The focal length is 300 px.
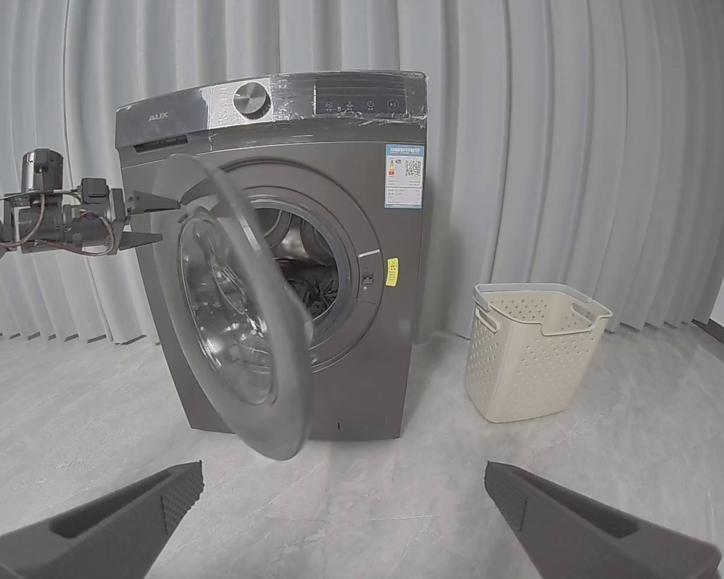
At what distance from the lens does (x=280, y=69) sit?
0.908 m

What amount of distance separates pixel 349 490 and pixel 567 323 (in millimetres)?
863

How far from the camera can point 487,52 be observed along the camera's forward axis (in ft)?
2.875

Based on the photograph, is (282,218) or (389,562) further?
(282,218)

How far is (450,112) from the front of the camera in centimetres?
97.8

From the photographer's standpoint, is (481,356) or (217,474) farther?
(481,356)

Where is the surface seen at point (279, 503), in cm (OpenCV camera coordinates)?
(-18.4, 48.9, 58.0)

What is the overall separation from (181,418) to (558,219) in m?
1.575

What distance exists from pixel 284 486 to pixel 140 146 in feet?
2.659

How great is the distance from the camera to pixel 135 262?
1051 mm

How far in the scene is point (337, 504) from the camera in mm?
588

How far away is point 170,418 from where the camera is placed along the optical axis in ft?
2.605

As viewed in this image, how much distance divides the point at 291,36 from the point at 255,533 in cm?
142.0

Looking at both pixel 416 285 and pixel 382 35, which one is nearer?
pixel 416 285

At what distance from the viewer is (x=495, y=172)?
1.046m

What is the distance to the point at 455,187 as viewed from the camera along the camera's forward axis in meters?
1.109

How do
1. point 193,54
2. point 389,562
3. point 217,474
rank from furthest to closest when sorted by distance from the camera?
point 193,54 → point 217,474 → point 389,562

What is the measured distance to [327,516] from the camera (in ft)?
1.831

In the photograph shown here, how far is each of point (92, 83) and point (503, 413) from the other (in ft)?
6.110

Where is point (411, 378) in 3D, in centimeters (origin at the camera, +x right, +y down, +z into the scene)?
(17.5, 31.1, 103.9)

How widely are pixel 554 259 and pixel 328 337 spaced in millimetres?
1074

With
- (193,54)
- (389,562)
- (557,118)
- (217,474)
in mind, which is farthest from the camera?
(557,118)

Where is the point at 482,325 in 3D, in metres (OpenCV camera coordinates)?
(0.346, 0.099, 0.842)
